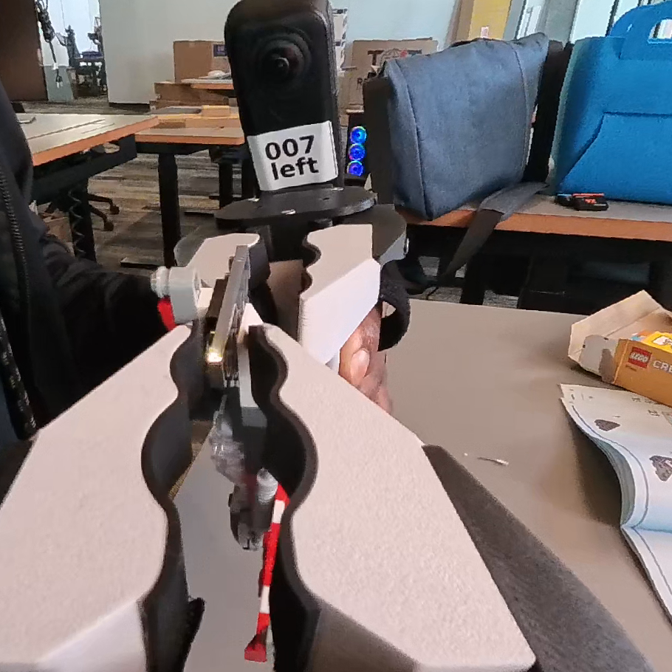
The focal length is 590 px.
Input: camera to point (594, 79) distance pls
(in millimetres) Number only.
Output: 1177
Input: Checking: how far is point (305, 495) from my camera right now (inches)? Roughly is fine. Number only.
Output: 3
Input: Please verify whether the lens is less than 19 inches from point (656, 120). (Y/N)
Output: N
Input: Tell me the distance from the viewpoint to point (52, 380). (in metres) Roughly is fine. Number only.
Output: 0.29
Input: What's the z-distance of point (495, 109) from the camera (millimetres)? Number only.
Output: 1185
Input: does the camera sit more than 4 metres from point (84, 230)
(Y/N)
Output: N
